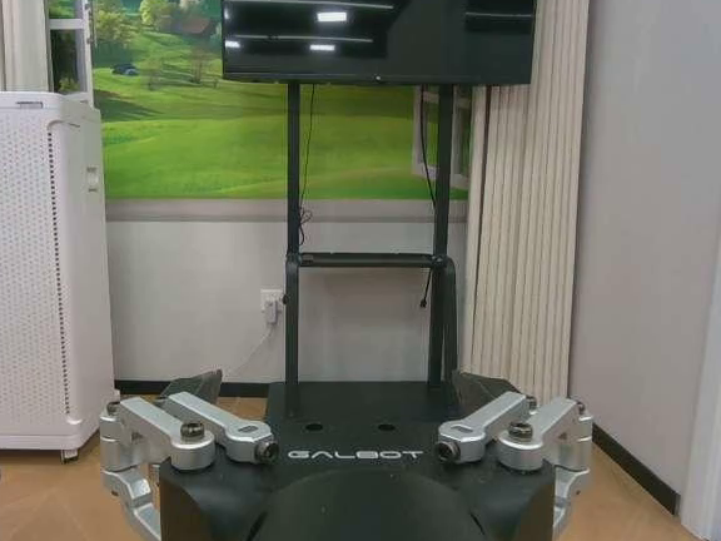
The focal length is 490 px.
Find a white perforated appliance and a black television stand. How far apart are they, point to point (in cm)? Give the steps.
White perforated appliance: pixel (15, 332), depth ≈ 137.3 cm
Black television stand: pixel (438, 263), depth ≈ 159.4 cm
Offset in the image plane ≈ 125.8 cm
Depth offset = 159.4 - 137.3 = 22.1 cm
Distance = √(offset in the image plane² + depth offset²) = √(125.8² + 22.1²) = 127.7 cm
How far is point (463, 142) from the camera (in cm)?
175.8
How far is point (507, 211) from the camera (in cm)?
166.2
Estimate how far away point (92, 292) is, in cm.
150.1
